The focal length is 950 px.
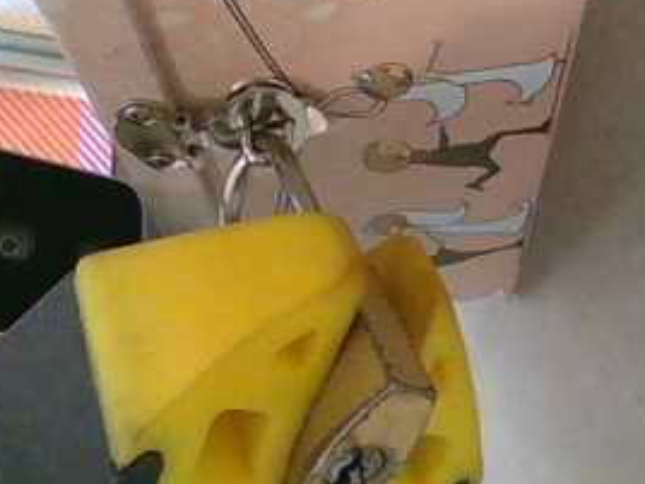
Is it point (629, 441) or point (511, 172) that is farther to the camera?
point (629, 441)

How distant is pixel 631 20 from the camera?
234 millimetres

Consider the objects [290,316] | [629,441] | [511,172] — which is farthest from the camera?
[629,441]

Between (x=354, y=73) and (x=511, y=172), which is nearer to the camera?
(x=354, y=73)

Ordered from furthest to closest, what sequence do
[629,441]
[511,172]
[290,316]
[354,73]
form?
[629,441] > [511,172] > [354,73] > [290,316]

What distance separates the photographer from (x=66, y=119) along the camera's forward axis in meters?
0.921

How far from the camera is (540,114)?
178 mm

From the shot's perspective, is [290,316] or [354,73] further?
[354,73]

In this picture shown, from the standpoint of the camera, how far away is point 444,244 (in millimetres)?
225

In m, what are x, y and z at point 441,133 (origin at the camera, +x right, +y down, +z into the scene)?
(0.023, -0.021, 0.180)

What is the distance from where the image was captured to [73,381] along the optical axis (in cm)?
12.8

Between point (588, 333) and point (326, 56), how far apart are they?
0.121 metres

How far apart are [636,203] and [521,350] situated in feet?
0.207

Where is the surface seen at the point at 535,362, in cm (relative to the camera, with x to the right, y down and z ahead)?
(6.0, 3.4, 26.3)

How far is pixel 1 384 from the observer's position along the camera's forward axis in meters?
0.149

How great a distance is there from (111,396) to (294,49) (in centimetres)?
6.4

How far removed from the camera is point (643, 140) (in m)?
0.225

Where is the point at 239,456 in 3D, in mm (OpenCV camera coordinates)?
(-10, 27, 123)

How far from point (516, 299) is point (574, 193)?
0.040m

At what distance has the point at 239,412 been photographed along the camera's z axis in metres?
0.122

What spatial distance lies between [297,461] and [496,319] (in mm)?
171

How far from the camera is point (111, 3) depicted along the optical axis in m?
0.137

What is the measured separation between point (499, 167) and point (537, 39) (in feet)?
0.139
